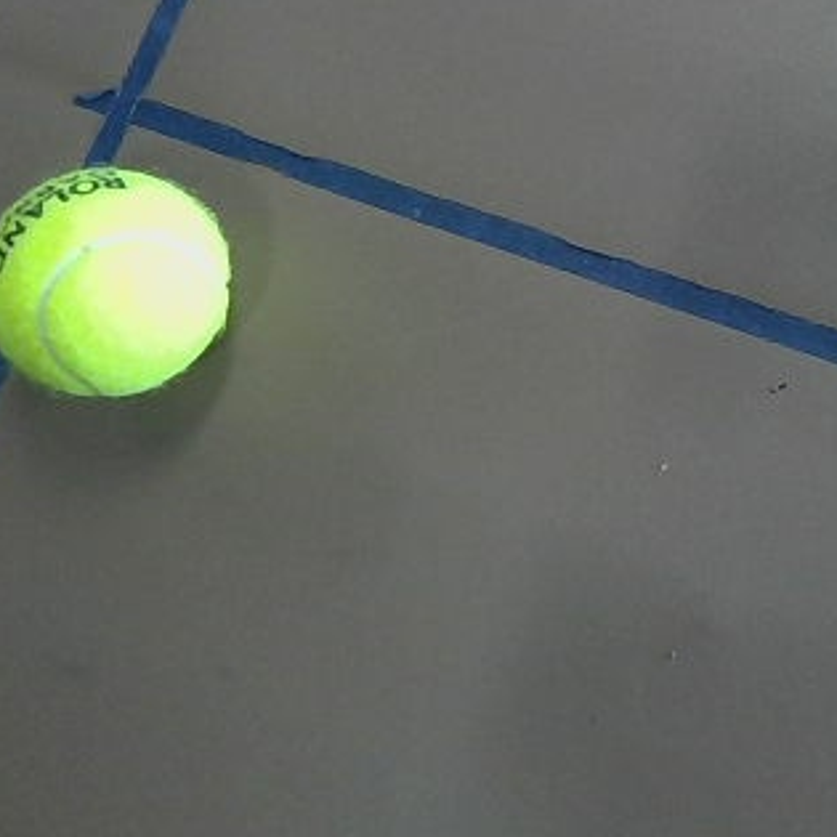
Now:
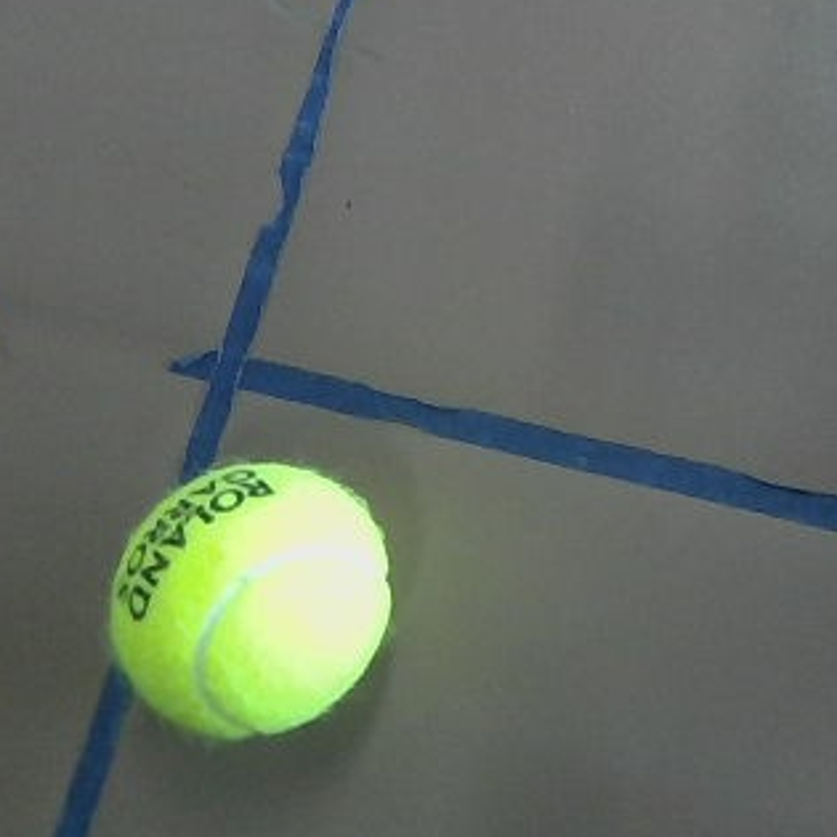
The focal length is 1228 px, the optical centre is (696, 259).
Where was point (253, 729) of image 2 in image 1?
[89, 384]
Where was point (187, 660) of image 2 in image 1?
[31, 309]
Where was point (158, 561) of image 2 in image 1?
[17, 228]
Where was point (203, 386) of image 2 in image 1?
[100, 119]
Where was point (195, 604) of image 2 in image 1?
[41, 263]
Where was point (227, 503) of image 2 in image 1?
[83, 189]
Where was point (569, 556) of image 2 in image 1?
[396, 292]
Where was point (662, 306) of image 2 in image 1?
[507, 87]
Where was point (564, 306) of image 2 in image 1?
[421, 79]
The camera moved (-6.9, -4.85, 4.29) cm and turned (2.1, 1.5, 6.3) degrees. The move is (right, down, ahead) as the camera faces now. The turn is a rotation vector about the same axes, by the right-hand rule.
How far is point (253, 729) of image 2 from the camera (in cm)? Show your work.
In image 1: (89, 384)
Lens distortion: small
Corrected for the turn = (89, 384) rotated by (-2.1, -1.5, -6.3) degrees = (65, 501)
Shift in y = 501 - 729 = -228 px
Pixels from centre = 501 - 259 = 242 px
Depth = (focal length × move down - pixels from centre × move ahead) / shift = (1228 × (-4.85) - 242 × 4.29) / (-228) = (-5955.8 - 1038.18) / (-228) = -6993.98 / (-228) = 30.7 cm
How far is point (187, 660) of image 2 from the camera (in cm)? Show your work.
In image 1: (31, 309)
Lens distortion: small
Corrected for the turn = (31, 309) rotated by (-2.1, -1.5, -6.3) degrees = (-1, 431)
Shift in y = 431 - 660 = -229 px
Pixels from centre = 431 - 259 = 172 px
Depth = (focal length × move down - pixels from centre × move ahead) / shift = (1228 × (-4.85) - 172 × 4.29) / (-229) = (-5955.8 - 737.88) / (-229) = -6693.68 / (-229) = 29.2 cm
